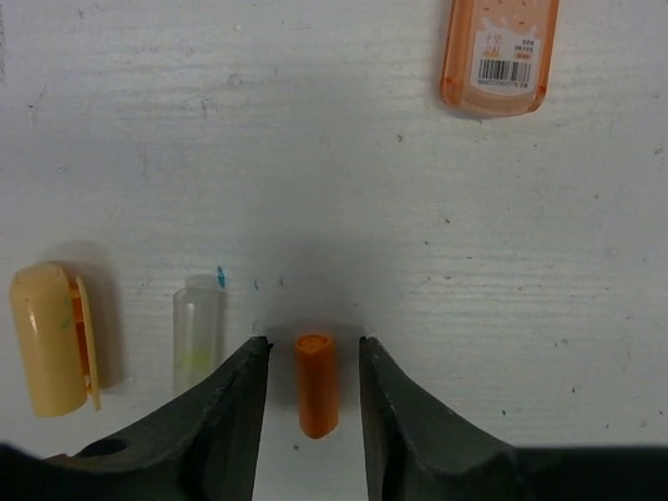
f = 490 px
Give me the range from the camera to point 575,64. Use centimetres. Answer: 13.3
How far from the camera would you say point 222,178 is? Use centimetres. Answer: 14.1
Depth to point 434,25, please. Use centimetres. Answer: 13.1
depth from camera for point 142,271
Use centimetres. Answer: 14.7
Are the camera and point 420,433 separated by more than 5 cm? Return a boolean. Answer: True
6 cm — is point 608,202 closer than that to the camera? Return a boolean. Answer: False
